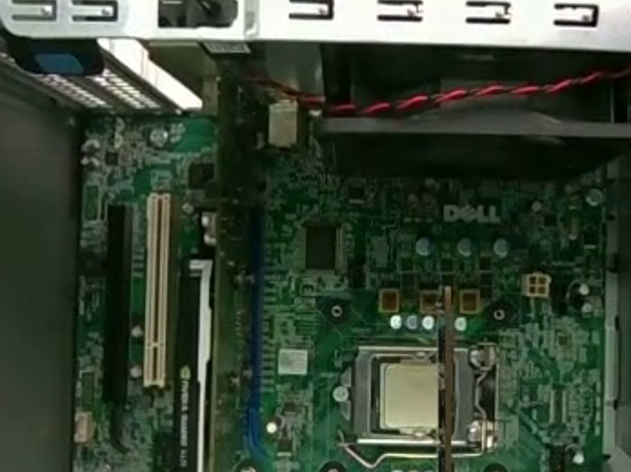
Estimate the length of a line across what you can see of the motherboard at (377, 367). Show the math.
Physical size ~ 24.2 cm
Opposite edges: (76, 365), (602, 370)
Size in the image = sqrt((602 - 76)**2 + (370 - 365)**2) = 526 px
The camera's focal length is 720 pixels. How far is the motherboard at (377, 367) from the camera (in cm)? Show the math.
Distance = focal length * physical size / size in the image = 720 * 24.2 / 526 = 33.1 cm
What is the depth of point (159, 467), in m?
0.326
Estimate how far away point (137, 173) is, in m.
0.331
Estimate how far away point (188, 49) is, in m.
0.207
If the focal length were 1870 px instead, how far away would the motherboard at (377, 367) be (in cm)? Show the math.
Distance = focal length * physical size / size in the image = 1870 * 24.2 / 526 = 86.0 cm
